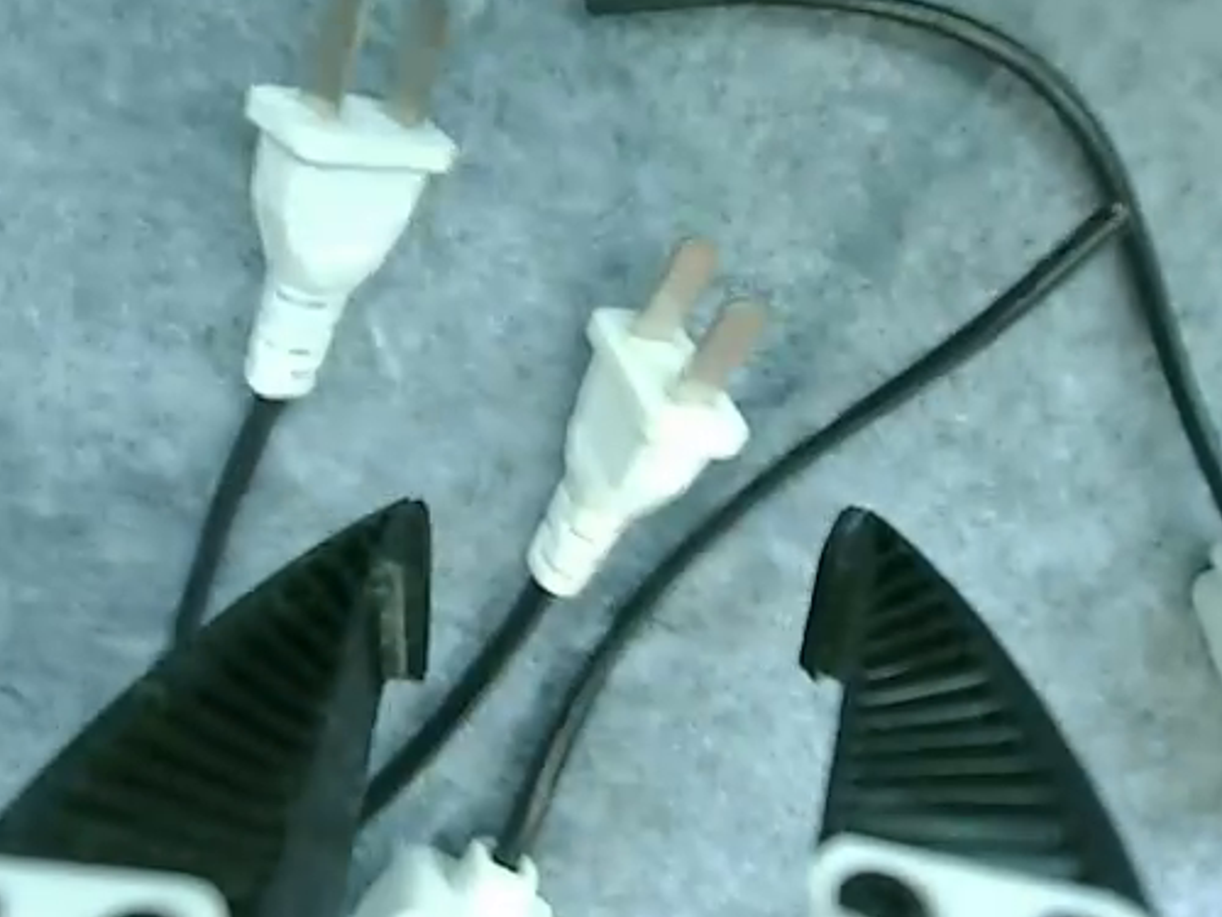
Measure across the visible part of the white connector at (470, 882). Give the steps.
True span ~ 2.6 cm
Edges: (377, 882), (536, 882)
Apparent span = 536 - 377 = 159 px
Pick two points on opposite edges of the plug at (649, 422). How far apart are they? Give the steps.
True span ~ 2.3 cm
Edges: (577, 404), (741, 447)
Apparent span = sqrt((741 - 577)**2 + (447 - 404)**2) = 170 px
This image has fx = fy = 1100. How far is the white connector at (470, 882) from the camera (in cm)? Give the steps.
Depth = focal length * true span / apparent span = 1100 * 2.6 / 159 = 18.0 cm
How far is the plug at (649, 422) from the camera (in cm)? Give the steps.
Depth = focal length * true span / apparent span = 1100 * 2.3 / 170 = 14.9 cm
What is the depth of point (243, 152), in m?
0.143
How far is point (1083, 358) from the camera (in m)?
0.152
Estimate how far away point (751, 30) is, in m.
0.139
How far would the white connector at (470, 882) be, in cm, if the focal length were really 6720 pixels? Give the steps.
Depth = focal length * true span / apparent span = 6720 * 2.6 / 159 = 109.9 cm
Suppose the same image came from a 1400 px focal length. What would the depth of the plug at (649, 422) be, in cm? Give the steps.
Depth = focal length * true span / apparent span = 1400 * 2.3 / 170 = 18.9 cm
